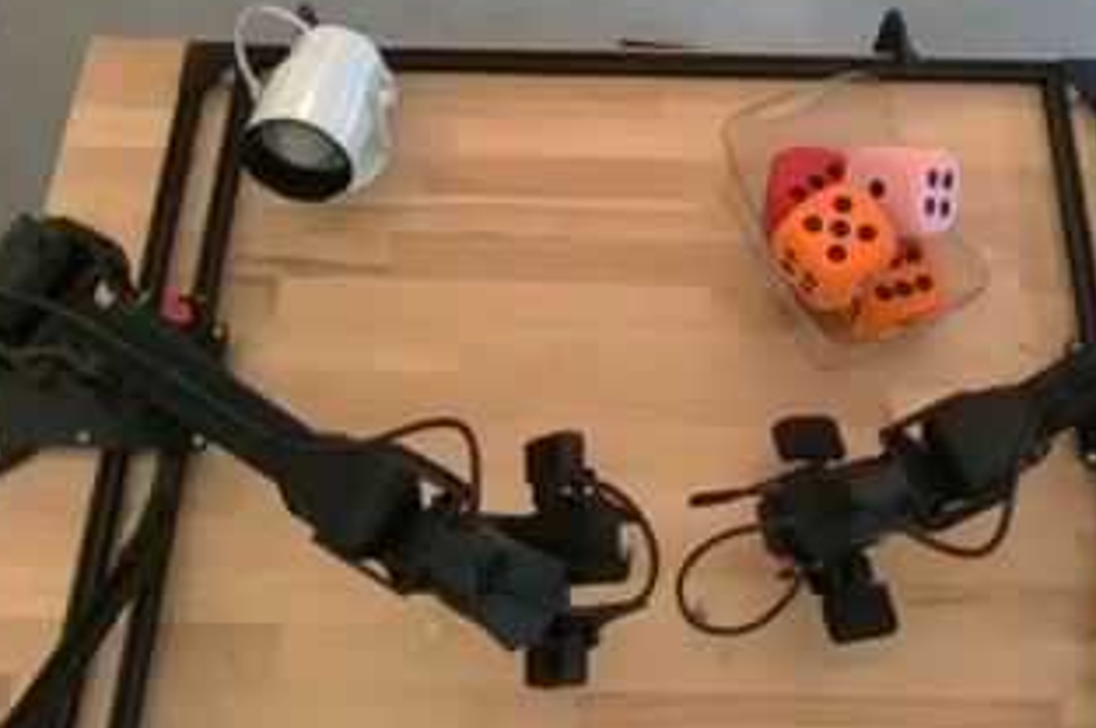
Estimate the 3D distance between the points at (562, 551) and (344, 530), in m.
0.147
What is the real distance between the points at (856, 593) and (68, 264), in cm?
62.5
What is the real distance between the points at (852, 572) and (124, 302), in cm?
58.9
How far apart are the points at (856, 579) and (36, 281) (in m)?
0.641
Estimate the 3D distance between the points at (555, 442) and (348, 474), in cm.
17.2
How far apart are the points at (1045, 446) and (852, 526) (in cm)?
14.6
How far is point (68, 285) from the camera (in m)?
0.694
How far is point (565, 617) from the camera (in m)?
0.793
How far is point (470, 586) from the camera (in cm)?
66.8
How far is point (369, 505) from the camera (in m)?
0.708
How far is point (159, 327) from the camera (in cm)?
66.5
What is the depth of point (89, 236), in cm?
68.7
